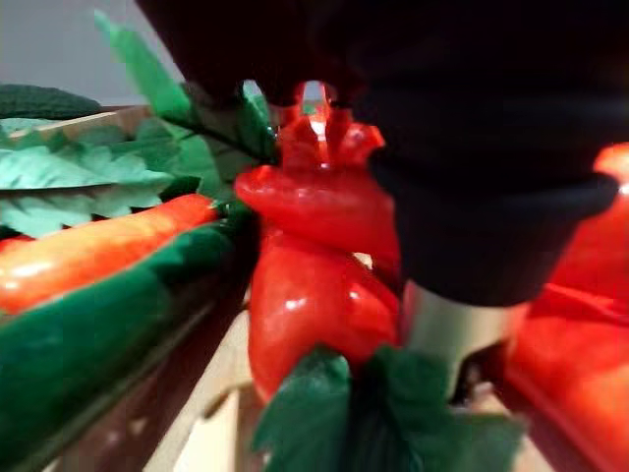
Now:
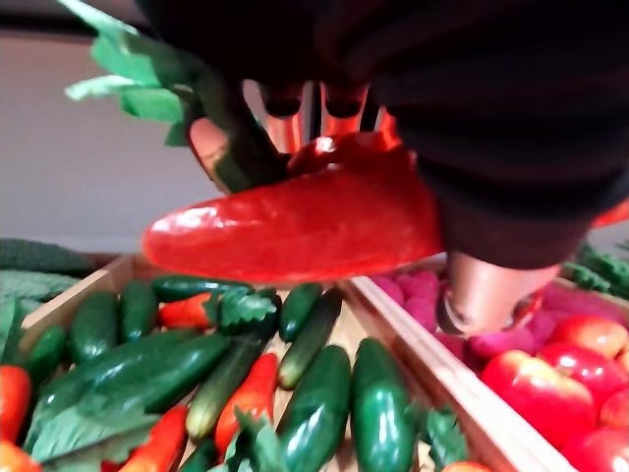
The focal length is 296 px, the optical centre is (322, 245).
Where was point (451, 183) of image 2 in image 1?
on the gripper
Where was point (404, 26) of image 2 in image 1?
on the gripper
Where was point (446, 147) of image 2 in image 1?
on the gripper
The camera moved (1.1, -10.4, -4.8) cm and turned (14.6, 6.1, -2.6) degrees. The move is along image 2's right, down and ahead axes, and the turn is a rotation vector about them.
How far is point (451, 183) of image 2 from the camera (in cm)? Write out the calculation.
Same point in image 1: it moves with the camera, so can't triangulate
Estimated depth ≈ 6.9 cm
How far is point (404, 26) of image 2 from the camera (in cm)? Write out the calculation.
Same point in image 1: it moves with the camera, so can't triangulate
Estimated depth ≈ 4.9 cm
